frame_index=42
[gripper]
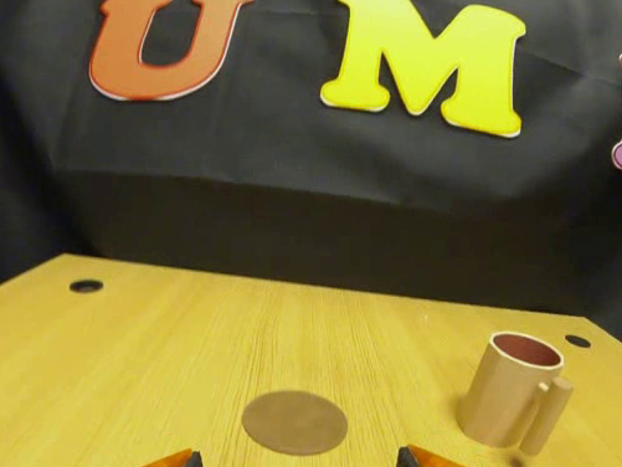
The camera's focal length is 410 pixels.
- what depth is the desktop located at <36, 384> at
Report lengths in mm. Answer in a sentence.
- I'd say 282 mm.
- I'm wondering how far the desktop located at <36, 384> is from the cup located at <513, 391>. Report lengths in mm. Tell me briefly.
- Close to 430 mm.
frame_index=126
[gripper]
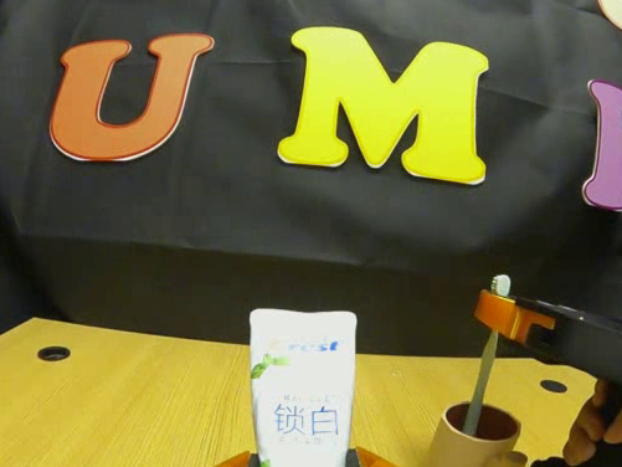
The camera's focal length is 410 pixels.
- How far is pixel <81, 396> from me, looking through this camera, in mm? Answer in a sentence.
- Its depth is about 385 mm.
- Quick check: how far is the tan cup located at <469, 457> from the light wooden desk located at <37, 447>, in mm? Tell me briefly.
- Around 394 mm, point to point.
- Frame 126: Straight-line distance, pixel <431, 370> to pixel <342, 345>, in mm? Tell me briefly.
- About 562 mm.
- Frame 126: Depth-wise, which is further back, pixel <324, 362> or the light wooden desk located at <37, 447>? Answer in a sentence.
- The light wooden desk located at <37, 447> is farther.
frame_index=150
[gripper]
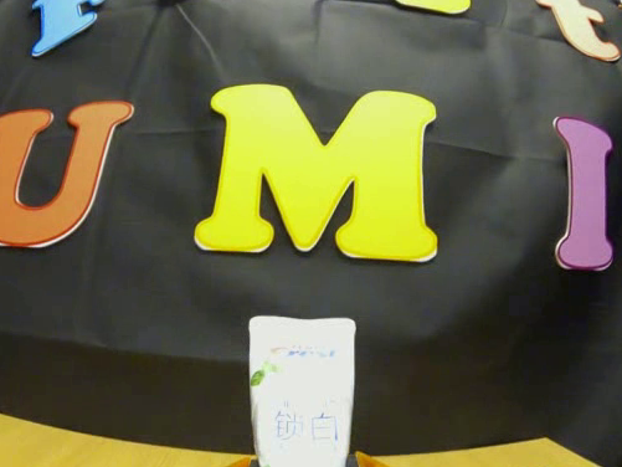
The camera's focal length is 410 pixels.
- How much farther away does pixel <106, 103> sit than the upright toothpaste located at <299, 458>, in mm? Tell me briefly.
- By about 474 mm.
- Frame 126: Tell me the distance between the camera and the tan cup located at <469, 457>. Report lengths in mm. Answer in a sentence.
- It's about 227 mm away.
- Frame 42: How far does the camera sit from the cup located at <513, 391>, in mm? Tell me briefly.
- 272 mm or so.
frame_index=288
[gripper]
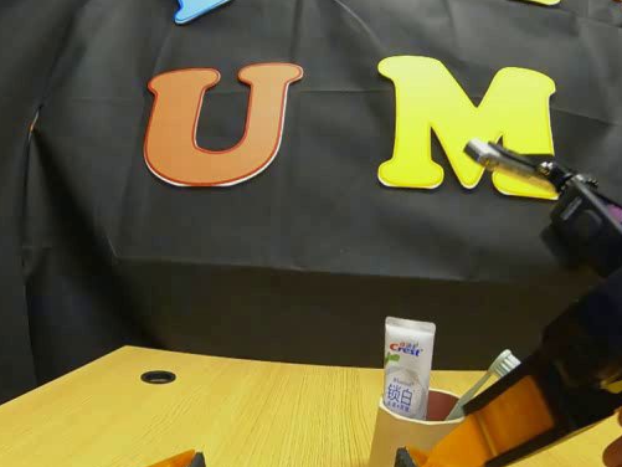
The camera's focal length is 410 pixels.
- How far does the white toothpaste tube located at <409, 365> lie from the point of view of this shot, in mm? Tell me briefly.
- 249 mm.
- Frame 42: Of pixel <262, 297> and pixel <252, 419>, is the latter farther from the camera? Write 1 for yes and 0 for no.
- 0
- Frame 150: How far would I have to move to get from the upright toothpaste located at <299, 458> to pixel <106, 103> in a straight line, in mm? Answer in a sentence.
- They're about 677 mm apart.
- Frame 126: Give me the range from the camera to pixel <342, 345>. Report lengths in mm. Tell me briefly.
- Roughly 123 mm.
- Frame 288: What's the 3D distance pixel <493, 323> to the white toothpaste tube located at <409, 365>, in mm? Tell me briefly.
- Roughly 459 mm.
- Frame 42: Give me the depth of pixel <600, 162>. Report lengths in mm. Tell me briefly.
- Roughly 614 mm.
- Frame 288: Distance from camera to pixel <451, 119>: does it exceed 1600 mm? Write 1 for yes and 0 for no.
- 0
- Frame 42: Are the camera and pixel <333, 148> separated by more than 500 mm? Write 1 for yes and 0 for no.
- 1
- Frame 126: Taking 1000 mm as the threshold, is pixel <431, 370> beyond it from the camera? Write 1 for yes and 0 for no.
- 0
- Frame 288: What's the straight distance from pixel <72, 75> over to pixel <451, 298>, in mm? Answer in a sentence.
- It's about 865 mm.
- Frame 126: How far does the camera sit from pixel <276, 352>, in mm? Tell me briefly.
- Close to 121 mm.
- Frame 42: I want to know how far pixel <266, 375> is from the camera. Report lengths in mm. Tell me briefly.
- Looks like 381 mm.
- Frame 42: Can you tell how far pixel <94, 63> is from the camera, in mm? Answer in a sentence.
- Its depth is about 590 mm.
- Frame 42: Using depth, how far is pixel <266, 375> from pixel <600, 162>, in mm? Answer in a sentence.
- I'd say 735 mm.
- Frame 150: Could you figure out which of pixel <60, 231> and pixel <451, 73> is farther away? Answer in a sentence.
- I'd go with pixel <451, 73>.
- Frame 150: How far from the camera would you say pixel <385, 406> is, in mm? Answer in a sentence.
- It's about 525 mm away.
